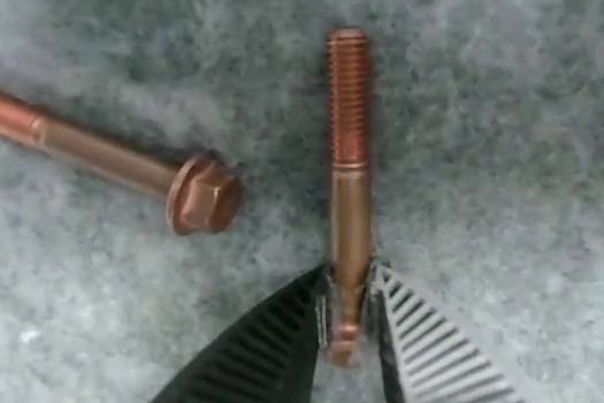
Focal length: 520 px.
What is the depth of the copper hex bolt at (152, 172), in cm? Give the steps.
Physical span: about 5.4 cm
Edges: (33, 106), (233, 217)
Apparent span = sqrt((233 - 33)^2 + (217 - 106)^2) = 229 px
Depth = focal length * physical span / apparent span = 520 * 5.4 / 229 = 12.3 cm
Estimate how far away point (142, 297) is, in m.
0.14
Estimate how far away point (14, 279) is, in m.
0.14
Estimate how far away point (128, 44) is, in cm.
11.6
